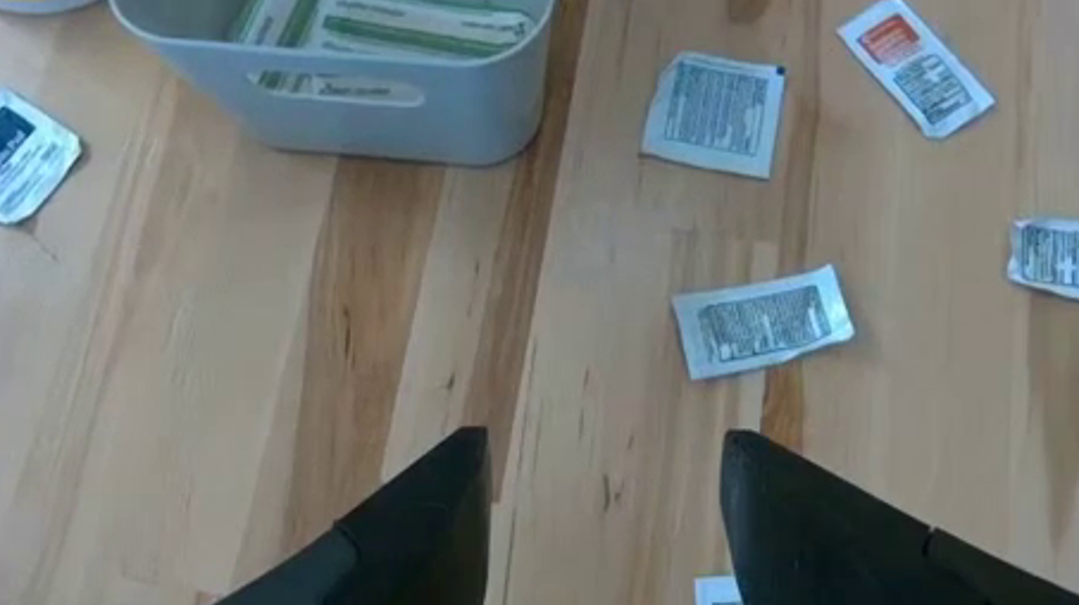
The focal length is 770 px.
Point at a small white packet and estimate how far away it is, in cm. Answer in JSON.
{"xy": [892, 41], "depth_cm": 31.2}
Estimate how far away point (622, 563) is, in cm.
26.7
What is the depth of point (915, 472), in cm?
27.1
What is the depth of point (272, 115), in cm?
27.6
